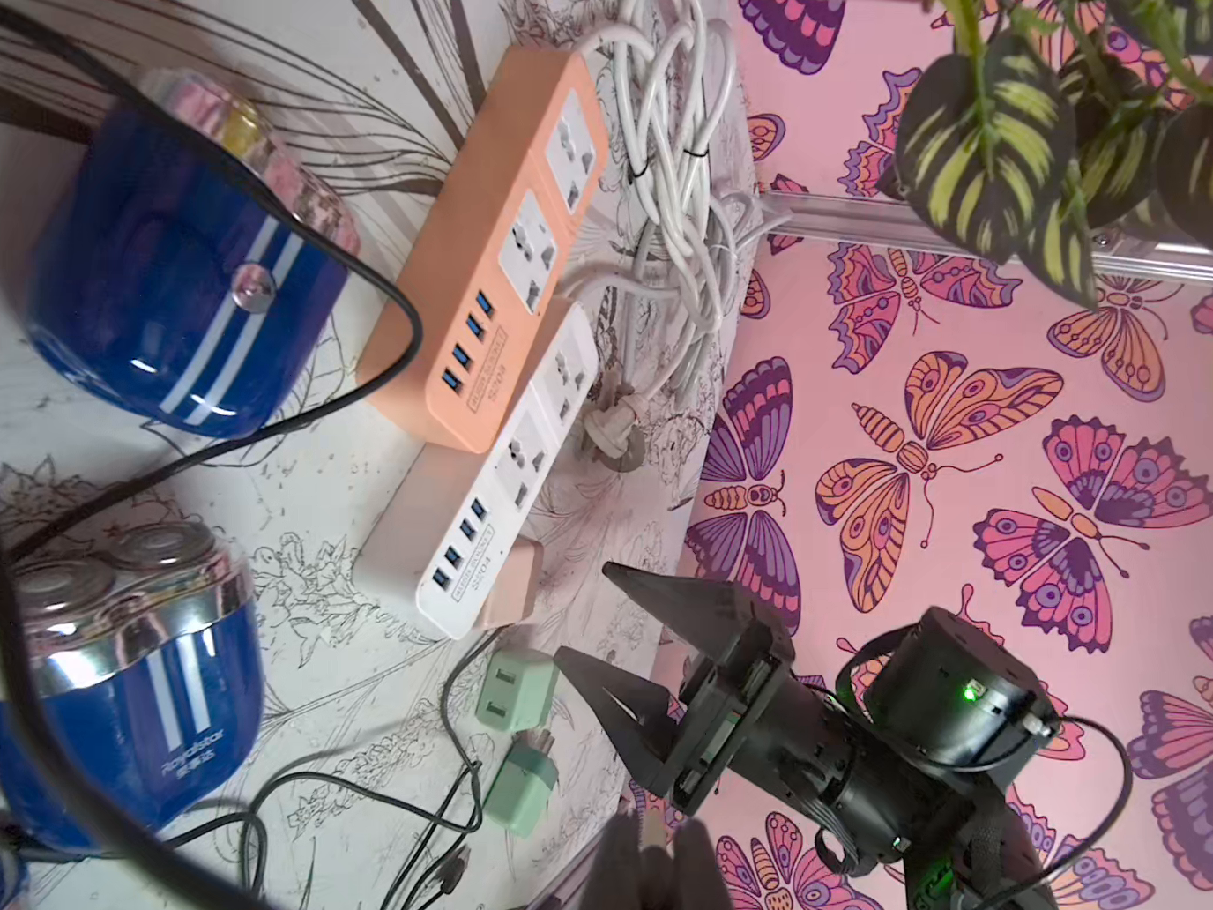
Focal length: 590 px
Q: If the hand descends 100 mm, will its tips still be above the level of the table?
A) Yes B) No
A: A)
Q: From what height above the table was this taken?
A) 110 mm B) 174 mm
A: B)
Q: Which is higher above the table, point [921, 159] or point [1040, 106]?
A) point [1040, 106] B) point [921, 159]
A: A)
